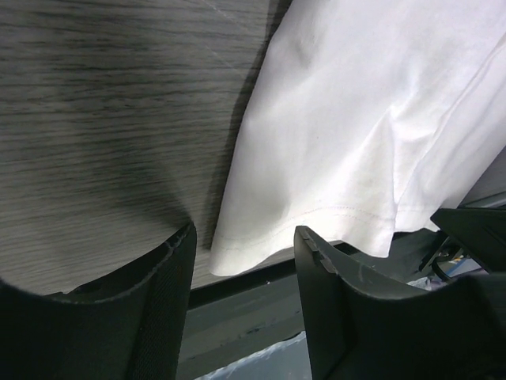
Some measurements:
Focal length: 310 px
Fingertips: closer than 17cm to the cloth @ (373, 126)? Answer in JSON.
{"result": true}
